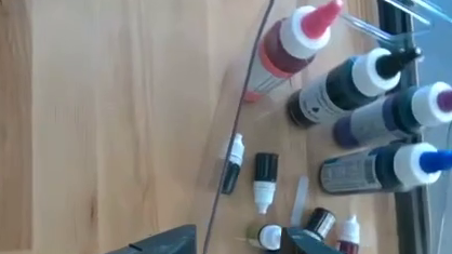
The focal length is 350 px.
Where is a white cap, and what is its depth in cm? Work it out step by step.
Pixel: (413, 177)
Edge pixels: (412, 145), (420, 185)
Size in pixels = sqrt((420 - 412)^2 + (185 - 145)^2) = 41 px
Real size: about 2.7 cm
Distance from the camera = focal length * real size / size in pixels = 350 * 2.7 / 41 = 23.0 cm
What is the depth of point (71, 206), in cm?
25.0
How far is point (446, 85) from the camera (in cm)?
23.1
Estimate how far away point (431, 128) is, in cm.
24.3
